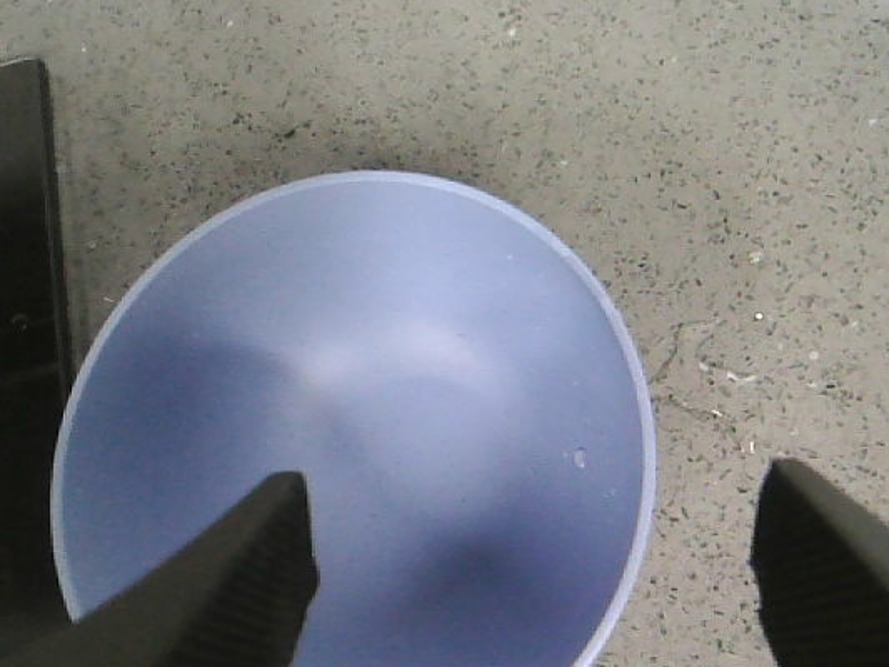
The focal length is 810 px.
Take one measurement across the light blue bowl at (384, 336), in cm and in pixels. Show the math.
Physical span ≈ 15.4 cm
Opposite edges: (59, 446), (652, 446)
Span in the image = 652 − 59 = 593 px
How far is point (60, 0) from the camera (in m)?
0.347
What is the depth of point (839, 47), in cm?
31.0
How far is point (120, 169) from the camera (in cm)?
31.9
